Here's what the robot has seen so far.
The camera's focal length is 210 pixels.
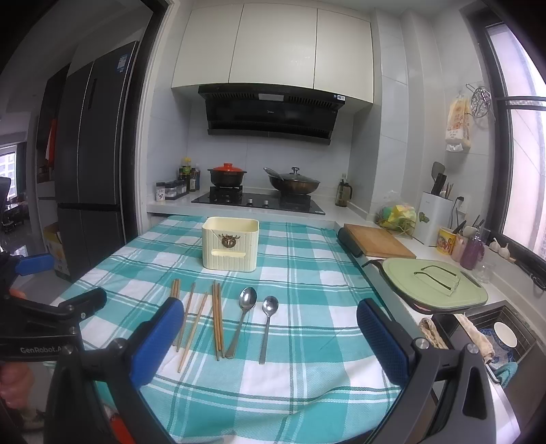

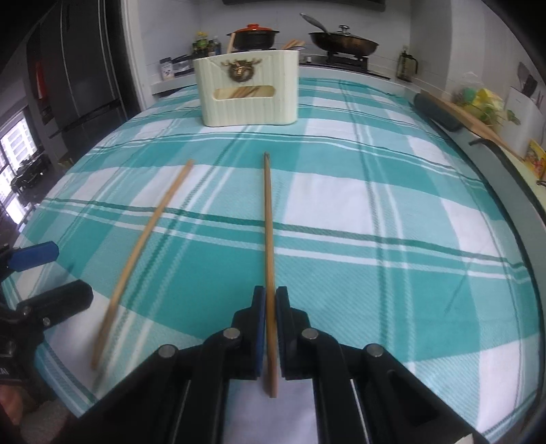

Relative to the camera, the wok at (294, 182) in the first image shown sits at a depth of 114.7 centimeters.
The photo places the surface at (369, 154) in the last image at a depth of 23.7 centimeters.
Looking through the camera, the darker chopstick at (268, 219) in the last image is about 16.7 centimeters away.
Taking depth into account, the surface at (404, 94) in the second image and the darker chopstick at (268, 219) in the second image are 74.9 centimeters apart.
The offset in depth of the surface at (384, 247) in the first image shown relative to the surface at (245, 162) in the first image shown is -82.9 centimeters.
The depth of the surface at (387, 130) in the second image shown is 29.6 centimeters.
